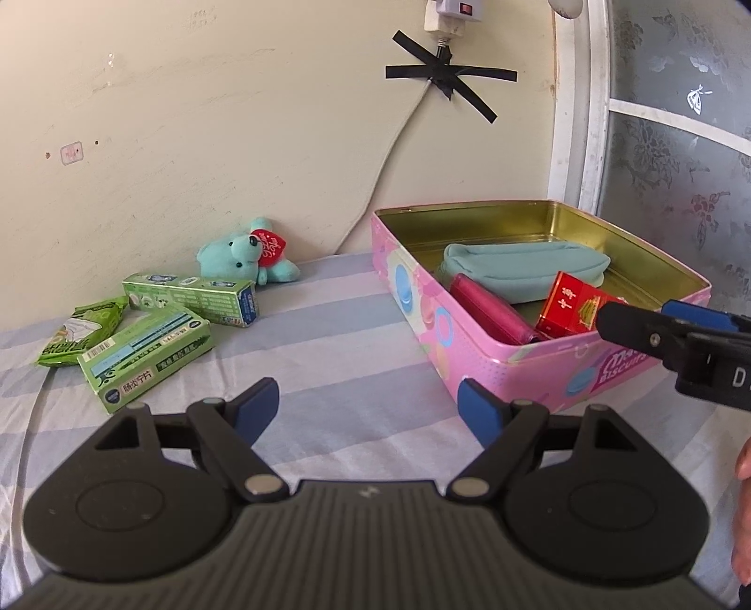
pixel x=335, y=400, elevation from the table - 0.000 meters.
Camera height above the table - 0.183 meters.
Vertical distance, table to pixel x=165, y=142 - 0.188 meters.
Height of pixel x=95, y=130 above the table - 0.229 meters.
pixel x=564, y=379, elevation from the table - 0.036 meters.
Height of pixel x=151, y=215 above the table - 0.102 meters.
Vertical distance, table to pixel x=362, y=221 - 0.040 meters.
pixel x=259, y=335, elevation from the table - 0.000 meters.
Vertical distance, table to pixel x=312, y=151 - 0.145 meters.
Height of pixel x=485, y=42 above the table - 0.315 meters.
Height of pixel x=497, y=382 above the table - 0.045 meters.
